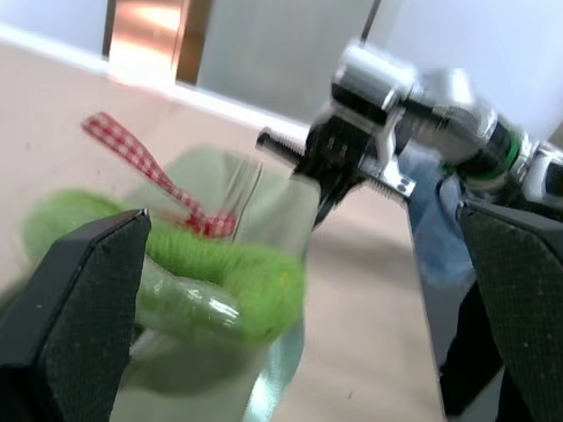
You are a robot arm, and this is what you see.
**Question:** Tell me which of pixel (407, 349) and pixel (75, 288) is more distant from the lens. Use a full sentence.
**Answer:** Of the two, pixel (407, 349) and pixel (75, 288), the farther is pixel (407, 349).

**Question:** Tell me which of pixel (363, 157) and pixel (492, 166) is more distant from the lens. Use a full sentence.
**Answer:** Of the two, pixel (363, 157) and pixel (492, 166), the farther is pixel (492, 166).

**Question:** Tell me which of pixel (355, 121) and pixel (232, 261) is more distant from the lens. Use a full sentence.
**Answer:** Of the two, pixel (355, 121) and pixel (232, 261), the farther is pixel (355, 121).

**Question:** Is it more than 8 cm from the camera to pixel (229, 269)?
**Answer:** yes

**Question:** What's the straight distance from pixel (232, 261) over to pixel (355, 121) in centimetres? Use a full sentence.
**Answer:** Pixel (355, 121) lies at a distance from pixel (232, 261) of about 16.6 cm.

